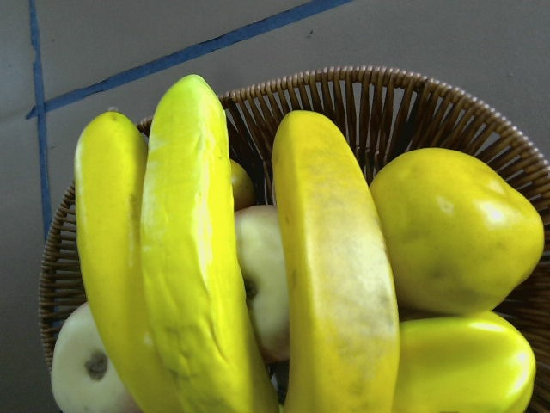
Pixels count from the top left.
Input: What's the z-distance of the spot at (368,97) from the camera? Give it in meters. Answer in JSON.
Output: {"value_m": 0.214}
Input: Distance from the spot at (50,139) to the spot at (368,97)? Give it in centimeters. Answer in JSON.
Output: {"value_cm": 27.1}
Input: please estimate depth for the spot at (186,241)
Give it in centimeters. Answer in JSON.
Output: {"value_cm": 15.6}
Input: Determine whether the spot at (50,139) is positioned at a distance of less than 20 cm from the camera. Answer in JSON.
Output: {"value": false}
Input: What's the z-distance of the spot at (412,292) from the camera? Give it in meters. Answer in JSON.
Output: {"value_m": 0.165}
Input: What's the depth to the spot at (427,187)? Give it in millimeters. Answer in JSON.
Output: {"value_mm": 162}
